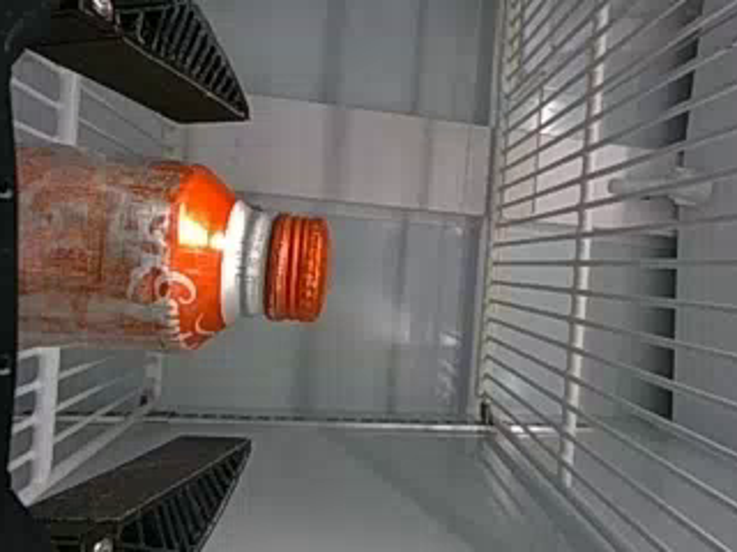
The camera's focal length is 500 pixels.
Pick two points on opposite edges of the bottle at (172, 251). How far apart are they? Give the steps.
Actual span ~ 6.0 cm
Edges: (169, 350), (175, 162)
Span in pixels = sqrt((175 - 169)**2 + (350 - 162)**2) = 188 px
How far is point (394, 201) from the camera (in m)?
0.454
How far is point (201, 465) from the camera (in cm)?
13.8
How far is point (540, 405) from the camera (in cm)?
48.6
